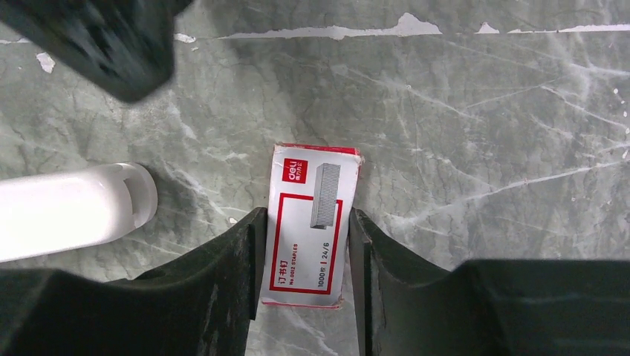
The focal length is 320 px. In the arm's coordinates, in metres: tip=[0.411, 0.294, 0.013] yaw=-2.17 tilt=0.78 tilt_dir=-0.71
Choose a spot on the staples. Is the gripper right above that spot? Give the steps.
Staples: pixel (316, 226)
Where the gripper would land: (308, 216)
Gap right in the image ≈ 0.003 m
Gap up in the image ≈ -0.002 m
Image right, in the arm's axes = (cos(yaw), sin(yaw)) = (cos(-2.17), sin(-2.17)) = (-0.564, -0.826)
Image up, in the arm's axes = (-sin(yaw), cos(yaw)) = (0.826, -0.564)
Move = gap right × image right + gap up × image up = 0.003 × (-0.564, -0.826) + (-0.002) × (0.826, -0.564) = (-0.003, -0.001) m
Goal = tip + move = (0.411, 0.294) + (-0.003, -0.001) = (0.408, 0.293) m
Length of the move = √((-0.003)² + (-0.001)²) = 0.003 m
Lined up (within 0.02 m)? 0.003 < 0.02, so yes
